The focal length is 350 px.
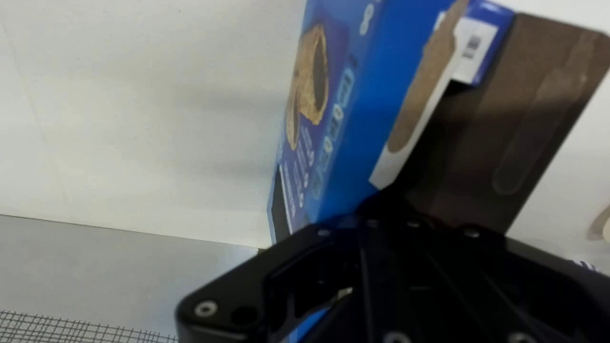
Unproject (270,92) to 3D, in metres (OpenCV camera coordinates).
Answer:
(-0.026, -0.057, 0.248)

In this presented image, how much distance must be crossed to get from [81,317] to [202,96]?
0.551 feet

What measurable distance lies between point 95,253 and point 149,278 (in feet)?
0.158

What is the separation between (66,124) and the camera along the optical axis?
0.816 feet

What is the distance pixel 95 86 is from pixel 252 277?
0.208 meters

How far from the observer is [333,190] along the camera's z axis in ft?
0.441

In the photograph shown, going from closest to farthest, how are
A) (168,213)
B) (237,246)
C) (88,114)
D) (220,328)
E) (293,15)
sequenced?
(220,328), (293,15), (88,114), (168,213), (237,246)

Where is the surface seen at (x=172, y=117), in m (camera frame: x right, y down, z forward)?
(-0.097, -0.040, 0.252)

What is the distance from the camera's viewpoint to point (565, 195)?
1.074ft

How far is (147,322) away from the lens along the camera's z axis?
0.243 meters

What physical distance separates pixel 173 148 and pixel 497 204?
22.0 cm

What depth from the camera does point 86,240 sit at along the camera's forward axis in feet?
0.929

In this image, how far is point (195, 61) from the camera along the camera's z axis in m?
0.232

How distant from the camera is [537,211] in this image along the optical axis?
13.23 inches

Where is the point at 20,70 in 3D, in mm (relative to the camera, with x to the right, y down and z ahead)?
(-186, -67, 227)

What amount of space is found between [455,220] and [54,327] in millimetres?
247

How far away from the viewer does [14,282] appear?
23.3 centimetres

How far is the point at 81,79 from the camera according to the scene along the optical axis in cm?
23.3

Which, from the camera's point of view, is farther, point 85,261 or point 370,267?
point 85,261

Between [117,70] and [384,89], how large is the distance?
0.196 meters

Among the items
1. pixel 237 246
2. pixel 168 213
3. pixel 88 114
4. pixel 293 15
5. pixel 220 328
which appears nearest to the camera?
pixel 220 328

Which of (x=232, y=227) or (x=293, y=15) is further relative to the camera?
(x=232, y=227)

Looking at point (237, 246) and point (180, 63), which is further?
point (237, 246)
